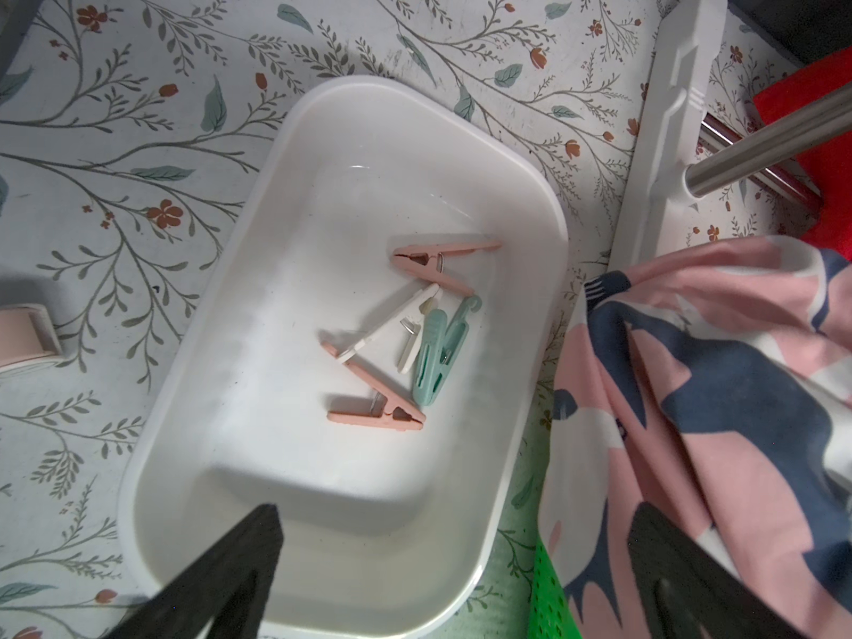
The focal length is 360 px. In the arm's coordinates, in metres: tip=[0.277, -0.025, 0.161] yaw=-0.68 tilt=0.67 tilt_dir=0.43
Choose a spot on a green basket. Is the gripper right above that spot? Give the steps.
Green basket: at (547, 604)
Where the gripper would land: (378, 431)
Gap right in the picture ≈ 0.106 m
Gap up in the picture ≈ -0.104 m
Picture right, in the arm's axes = (cos(yaw), sin(yaw)) = (cos(-0.68), sin(-0.68)) = (0.778, -0.629)
Picture up, in the arm's axes = (-sin(yaw), cos(yaw)) = (0.629, 0.778)
Move = gap right × picture right + gap up × picture up = 0.106 × (0.778, -0.629) + (-0.104) × (0.629, 0.778) = (0.017, -0.148) m
New position = tip + move = (0.277, -0.025) + (0.017, -0.148) = (0.294, -0.173) m
Length of the move = √(0.017² + (-0.148)²) = 0.149 m
Lined up (within 0.02 m)? 0.149 ≥ 0.02, so no
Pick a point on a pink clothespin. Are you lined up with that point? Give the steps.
Pink clothespin: at (419, 258)
Where the gripper would land: (378, 431)
Gap right in the picture ≈ 0.023 m
Gap up in the picture ≈ 0.105 m
Picture right, in the arm's axes = (cos(yaw), sin(yaw)) = (cos(-0.68), sin(-0.68)) = (0.778, -0.629)
Picture up, in the arm's axes = (-sin(yaw), cos(yaw)) = (0.629, 0.778)
Move = gap right × picture right + gap up × picture up = 0.023 × (0.778, -0.629) + 0.105 × (0.629, 0.778) = (0.084, 0.067) m
New position = tip + move = (0.277, -0.025) + (0.084, 0.067) = (0.361, 0.042) m
Length of the move = √(0.084² + 0.067²) = 0.107 m
Lined up (within 0.02 m)? 0.107 ≥ 0.02, so no
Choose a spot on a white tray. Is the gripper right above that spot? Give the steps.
White tray: at (380, 174)
Where the gripper would land: (378, 431)
Gap right in the picture ≈ -0.003 m
Gap up in the picture ≈ 0.155 m
Picture right, in the arm's axes = (cos(yaw), sin(yaw)) = (cos(-0.68), sin(-0.68)) = (0.778, -0.629)
Picture up, in the arm's axes = (-sin(yaw), cos(yaw)) = (0.629, 0.778)
Move = gap right × picture right + gap up × picture up = -0.003 × (0.778, -0.629) + 0.155 × (0.629, 0.778) = (0.095, 0.122) m
New position = tip + move = (0.277, -0.025) + (0.095, 0.122) = (0.372, 0.097) m
Length of the move = √(0.095² + 0.122²) = 0.155 m
Lined up (within 0.02 m)? 0.155 ≥ 0.02, so no
